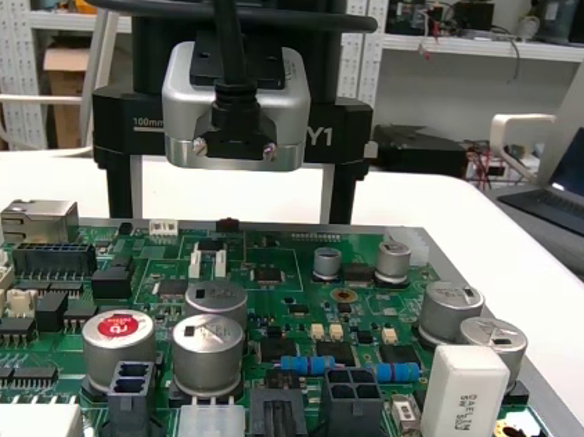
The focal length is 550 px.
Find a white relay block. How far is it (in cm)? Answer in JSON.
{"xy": [465, 394], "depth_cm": 11.5}
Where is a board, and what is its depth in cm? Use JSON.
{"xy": [292, 256], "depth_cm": 22.2}
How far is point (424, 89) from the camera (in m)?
2.756
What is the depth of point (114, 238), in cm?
22.8
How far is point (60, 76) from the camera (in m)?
2.293
